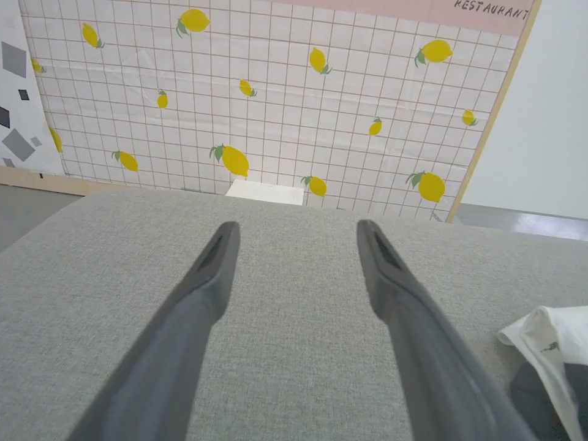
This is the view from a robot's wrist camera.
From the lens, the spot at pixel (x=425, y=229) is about 0.39 m away.
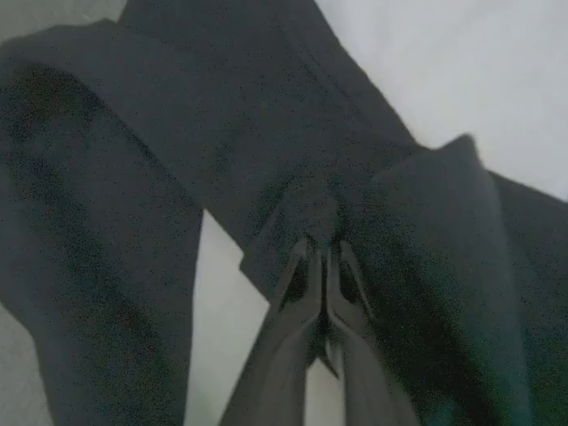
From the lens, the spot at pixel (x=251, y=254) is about 0.12 m away.
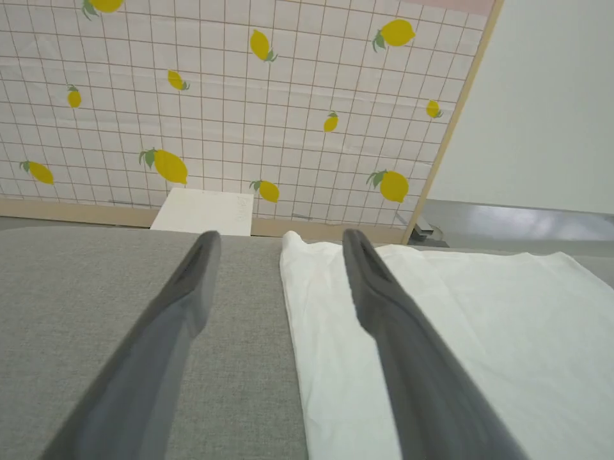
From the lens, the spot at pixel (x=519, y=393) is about 0.23 m away.
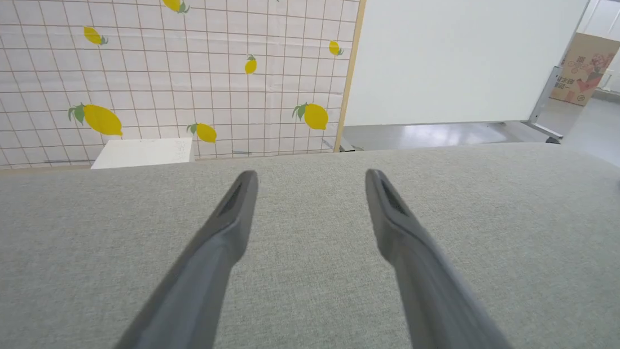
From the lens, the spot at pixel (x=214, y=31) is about 0.66 m away.
